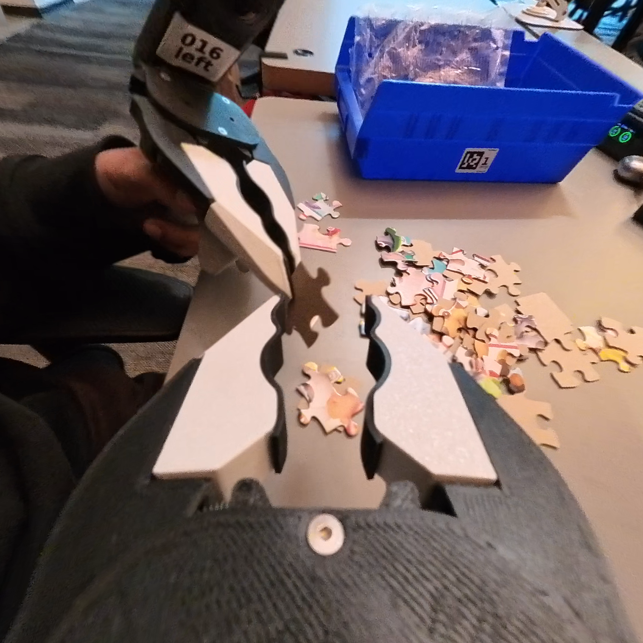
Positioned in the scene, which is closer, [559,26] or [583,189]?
[583,189]

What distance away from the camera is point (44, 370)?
0.30 m

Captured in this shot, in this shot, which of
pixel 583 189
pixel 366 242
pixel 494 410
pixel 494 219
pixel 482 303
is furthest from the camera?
pixel 583 189

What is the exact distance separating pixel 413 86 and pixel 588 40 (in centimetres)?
83.9

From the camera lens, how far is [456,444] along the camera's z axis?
0.221ft

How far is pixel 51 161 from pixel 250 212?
0.17 metres

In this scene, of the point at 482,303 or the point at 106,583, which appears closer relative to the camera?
the point at 106,583

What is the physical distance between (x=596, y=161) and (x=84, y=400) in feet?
2.30

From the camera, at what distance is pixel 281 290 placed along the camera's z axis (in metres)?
0.17

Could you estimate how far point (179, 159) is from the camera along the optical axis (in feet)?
0.53

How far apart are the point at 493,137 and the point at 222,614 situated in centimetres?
43.0

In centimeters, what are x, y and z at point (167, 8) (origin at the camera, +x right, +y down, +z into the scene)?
(-8.1, -16.6, 16.5)

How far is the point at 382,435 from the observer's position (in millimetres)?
70

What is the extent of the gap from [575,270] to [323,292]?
25.8cm

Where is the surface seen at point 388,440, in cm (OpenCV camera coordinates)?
(1.5, 2.7, 6.9)

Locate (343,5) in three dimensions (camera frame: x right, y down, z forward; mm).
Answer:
(53, -733, 714)

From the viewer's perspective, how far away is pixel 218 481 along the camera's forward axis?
0.206 feet

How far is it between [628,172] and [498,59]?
9.00 inches

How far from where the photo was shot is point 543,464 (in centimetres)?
6.3

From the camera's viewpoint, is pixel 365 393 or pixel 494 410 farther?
pixel 365 393

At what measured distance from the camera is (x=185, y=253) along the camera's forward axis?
237mm

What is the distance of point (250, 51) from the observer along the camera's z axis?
2167 millimetres

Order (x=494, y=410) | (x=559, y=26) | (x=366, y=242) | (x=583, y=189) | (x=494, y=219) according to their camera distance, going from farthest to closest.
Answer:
(x=559, y=26) → (x=583, y=189) → (x=494, y=219) → (x=366, y=242) → (x=494, y=410)
